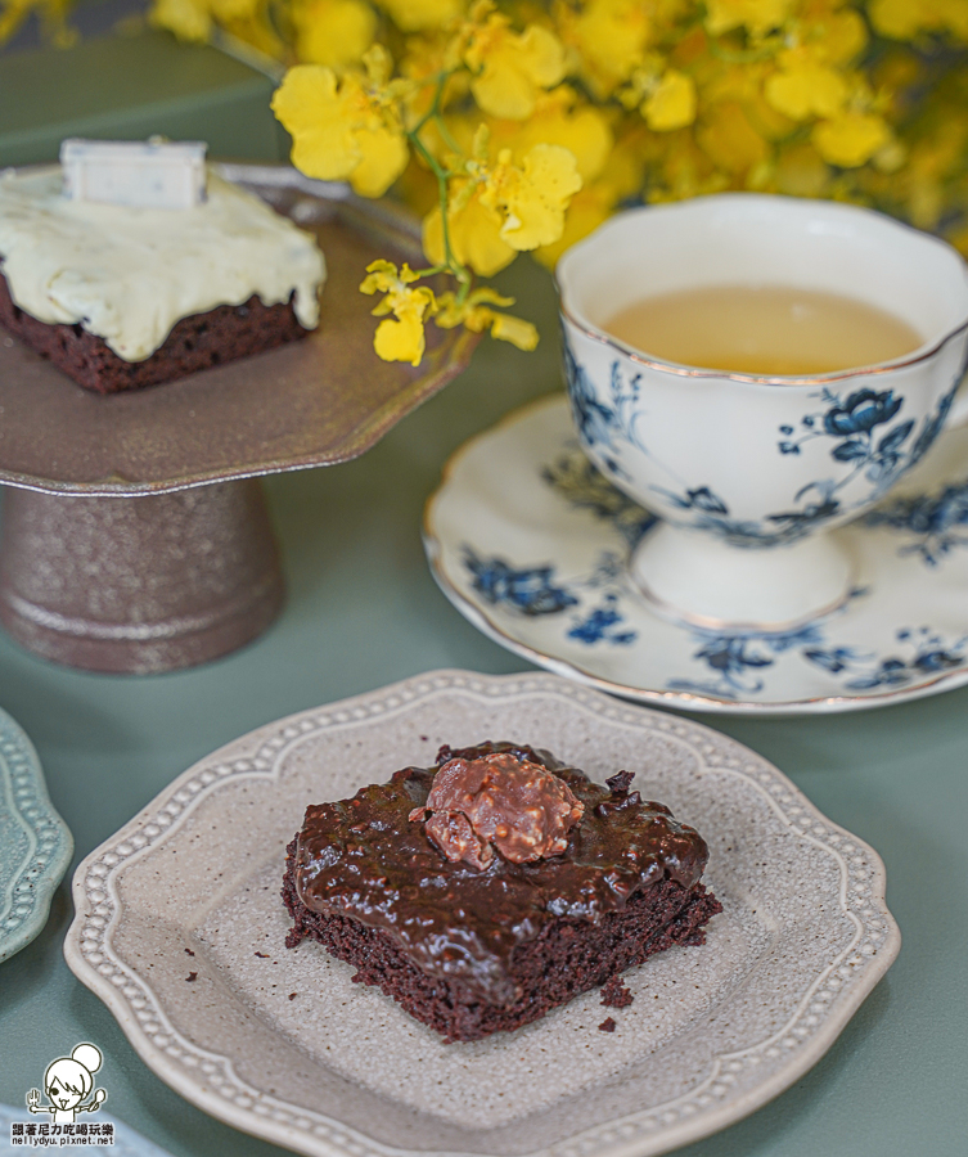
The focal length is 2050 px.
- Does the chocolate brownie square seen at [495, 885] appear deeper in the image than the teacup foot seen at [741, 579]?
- no
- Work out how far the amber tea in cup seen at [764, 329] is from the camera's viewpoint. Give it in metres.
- 0.478 m
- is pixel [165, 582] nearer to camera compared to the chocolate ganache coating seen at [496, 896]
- no
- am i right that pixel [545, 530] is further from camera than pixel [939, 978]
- yes
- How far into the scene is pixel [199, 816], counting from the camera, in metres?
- 0.410 m
